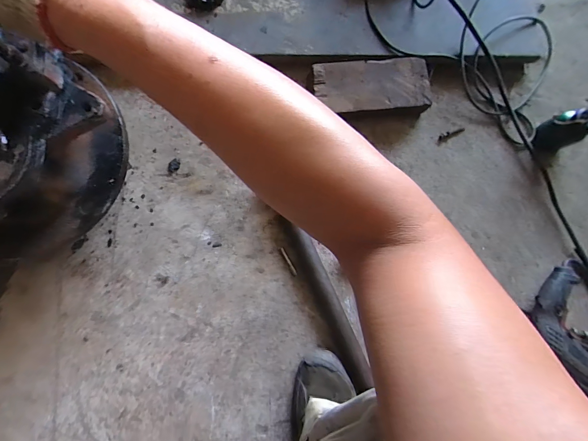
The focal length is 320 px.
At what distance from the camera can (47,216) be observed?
0.433 meters

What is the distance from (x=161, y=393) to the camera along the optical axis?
0.531 meters

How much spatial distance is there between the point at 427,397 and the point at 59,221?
1.619 feet

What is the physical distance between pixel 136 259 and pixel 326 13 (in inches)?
22.19

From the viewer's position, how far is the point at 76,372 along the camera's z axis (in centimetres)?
51.9

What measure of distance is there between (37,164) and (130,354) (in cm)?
33.4

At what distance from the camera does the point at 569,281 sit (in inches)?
22.68

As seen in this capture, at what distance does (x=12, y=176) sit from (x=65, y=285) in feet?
0.851

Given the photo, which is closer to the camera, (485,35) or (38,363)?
(38,363)

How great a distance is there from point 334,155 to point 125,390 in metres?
0.549

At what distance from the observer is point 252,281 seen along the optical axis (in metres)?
0.561

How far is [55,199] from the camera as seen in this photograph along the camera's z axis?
42.5 cm

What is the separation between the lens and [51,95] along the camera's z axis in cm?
35.5

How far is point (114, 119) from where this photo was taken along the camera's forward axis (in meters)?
0.472

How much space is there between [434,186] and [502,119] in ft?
0.709

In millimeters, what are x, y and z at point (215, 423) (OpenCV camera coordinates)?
(-129, 333, 530)

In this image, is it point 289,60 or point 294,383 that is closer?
point 294,383

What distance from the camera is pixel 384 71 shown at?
584 mm

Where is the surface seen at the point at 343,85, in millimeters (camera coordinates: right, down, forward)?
(88, -241, 579)

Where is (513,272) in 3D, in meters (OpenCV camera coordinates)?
(0.413, 0.098, 0.607)
